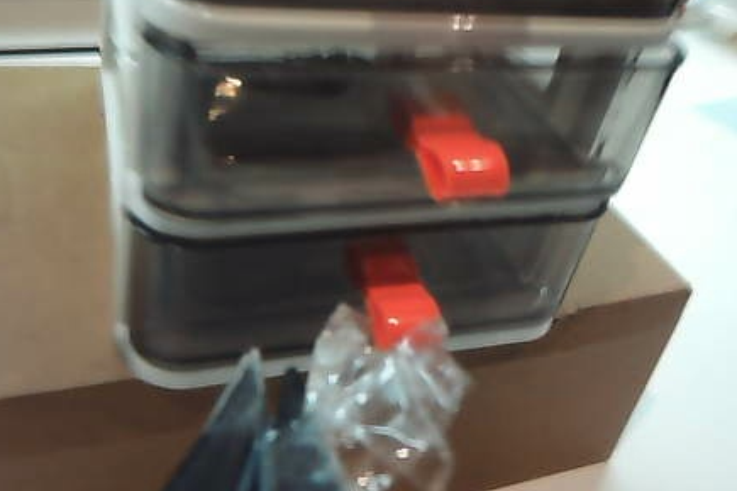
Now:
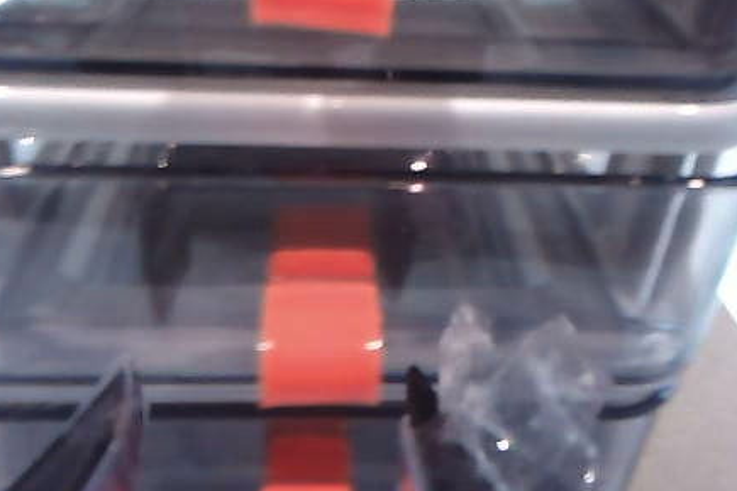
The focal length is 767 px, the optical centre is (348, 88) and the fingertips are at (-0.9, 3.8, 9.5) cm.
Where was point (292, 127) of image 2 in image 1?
[442, 38]
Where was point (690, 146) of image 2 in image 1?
[633, 48]
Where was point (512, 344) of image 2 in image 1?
[524, 181]
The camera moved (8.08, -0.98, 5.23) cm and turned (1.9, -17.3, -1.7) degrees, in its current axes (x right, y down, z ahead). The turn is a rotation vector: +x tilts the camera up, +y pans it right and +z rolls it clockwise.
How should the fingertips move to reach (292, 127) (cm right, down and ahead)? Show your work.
In image 1: (442, 38)
Lens distortion: small
With the camera's turn undone = (442, 38) rotated by (-1.9, 17.3, 1.7) degrees = (695, 67)
Shift in x = 695 - 292 = 403 px
Pixels from centre = 695 - 348 = 347 px
Depth = (focal length * move right - pixels from centre * move ahead) / shift = (767 * 8.08 - 347 * 5.23) / 403 = (6197.36 - 1814.81) / 403 = 4382.55 / 403 = 10.9 cm
Right of the camera = (x - centre x) * depth / focal length = (292 - 348) * 10.9 / 767 = -0.8 cm
Down from the camera = (y - centre y) * depth / focal length = (127 - 88) * 10.9 / 767 = 0.6 cm
From the fingertips = (right, down, depth) - fingertips = (-0.8, 0.6, 10.9) - (-0.9, 3.8, 9.5) = (0.1, -3.2, 1.4) cm
If I closed now, would that point be between the fingertips? no
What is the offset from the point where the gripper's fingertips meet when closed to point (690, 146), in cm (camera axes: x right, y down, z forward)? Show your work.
In image 1: (633, 48)
Lens distortion: small
With the camera's turn undone = (633, 48) rotated by (-1.9, 17.3, 1.7) degrees = (941, 83)
Shift in x = 941 - 690 = 251 px
Pixels from centre = 941 - 348 = 593 px
Depth = (focal length * move right - pixels from centre * move ahead) / shift = (767 * 8.08 - 593 * 5.23) / 251 = (6197.36 - 3101.39) / 251 = 3095.97 / 251 = 12.3 cm
Right of the camera = (x - centre x) * depth / focal length = (690 - 348) * 12.3 / 767 = 5.5 cm
Down from the camera = (y - centre y) * depth / focal length = (146 - 88) * 12.3 / 767 = 0.9 cm
From the fingertips = (right, down, depth) - fingertips = (5.5, 0.9, 12.3) - (-0.9, 3.8, 9.5) = (6.4, -2.9, 2.8) cm
If I closed now, would that point be between the fingertips? no
